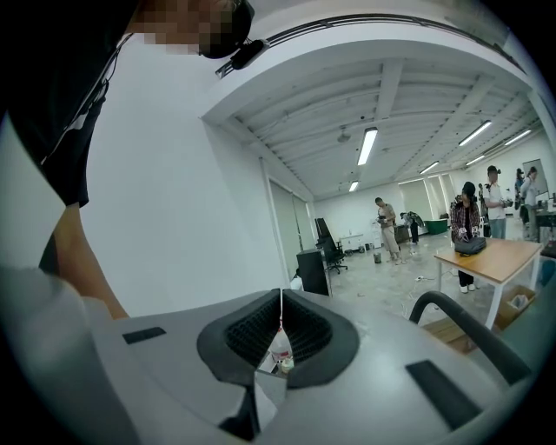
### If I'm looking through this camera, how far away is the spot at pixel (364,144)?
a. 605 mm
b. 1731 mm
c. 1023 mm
b.

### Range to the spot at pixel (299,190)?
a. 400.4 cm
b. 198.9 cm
a.

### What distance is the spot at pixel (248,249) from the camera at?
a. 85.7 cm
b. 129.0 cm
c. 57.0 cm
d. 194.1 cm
b.

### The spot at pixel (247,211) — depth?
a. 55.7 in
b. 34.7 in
a.

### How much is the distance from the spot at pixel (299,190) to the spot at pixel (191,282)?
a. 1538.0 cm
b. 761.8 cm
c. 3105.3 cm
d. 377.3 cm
d.

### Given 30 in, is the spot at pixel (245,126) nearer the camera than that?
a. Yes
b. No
b.

